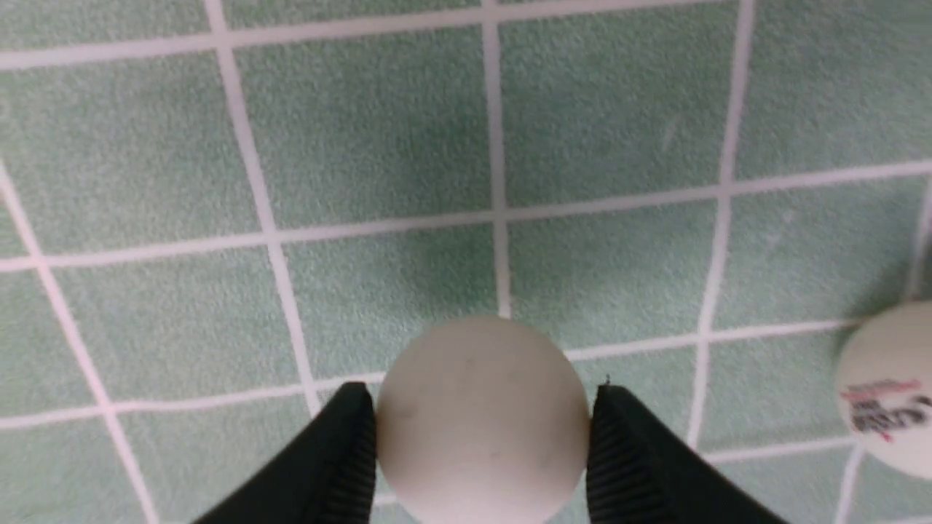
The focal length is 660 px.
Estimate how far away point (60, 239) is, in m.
0.132
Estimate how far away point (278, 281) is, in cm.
14.1
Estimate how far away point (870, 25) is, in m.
0.126
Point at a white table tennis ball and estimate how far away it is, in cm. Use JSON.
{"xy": [885, 366], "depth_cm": 14.1}
